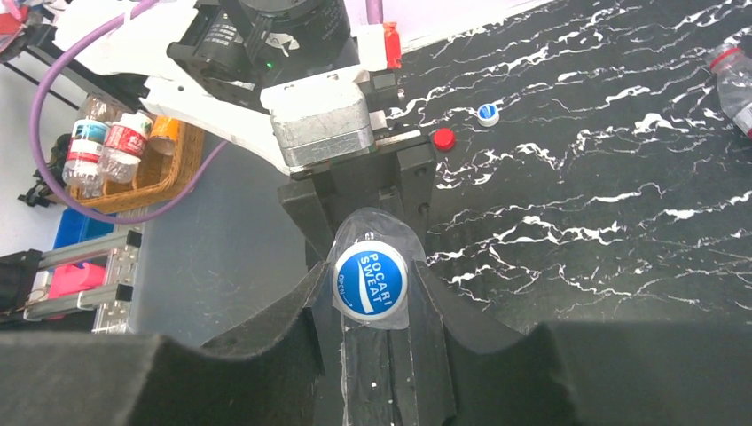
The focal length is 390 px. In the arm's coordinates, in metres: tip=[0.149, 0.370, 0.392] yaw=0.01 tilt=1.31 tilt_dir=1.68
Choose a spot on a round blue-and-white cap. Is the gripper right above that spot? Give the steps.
Round blue-and-white cap: pixel (369, 277)
Where the gripper would land: (479, 348)
Gap right in the picture ~ 0.001 m
Gap up in the picture ~ -0.007 m (as if seen from straight overhead; perspective puts the point's pixel above the landing spot)
Picture right, in the arm's axes = (cos(yaw), sin(yaw)) = (cos(0.01), sin(0.01)) = (1.000, 0.010)
Picture up, in the arm's axes = (-sin(yaw), cos(yaw)) = (-0.010, 1.000)
Move = gap right * picture right + gap up * picture up = 0.001 * (1.000, 0.010) + (-0.007) * (-0.010, 1.000) = (0.001, -0.007) m
Target = tip + move = (0.149, 0.370) + (0.001, -0.007) = (0.150, 0.363) m
Length of the move = sqrt(0.001**2 + (-0.007)**2) = 0.007 m
Lined up (within 0.02 m)? 0.007 < 0.02, so yes
